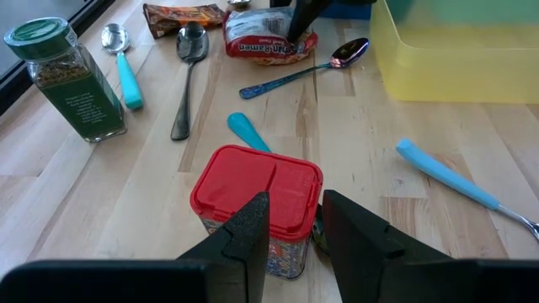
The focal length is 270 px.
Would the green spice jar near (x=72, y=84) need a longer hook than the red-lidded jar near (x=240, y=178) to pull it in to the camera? yes
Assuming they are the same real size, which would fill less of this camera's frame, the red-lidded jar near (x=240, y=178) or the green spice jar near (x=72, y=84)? the green spice jar
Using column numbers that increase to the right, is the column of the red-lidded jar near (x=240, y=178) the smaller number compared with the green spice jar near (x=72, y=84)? no
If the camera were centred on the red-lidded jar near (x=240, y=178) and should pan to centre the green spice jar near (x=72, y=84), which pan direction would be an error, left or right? right
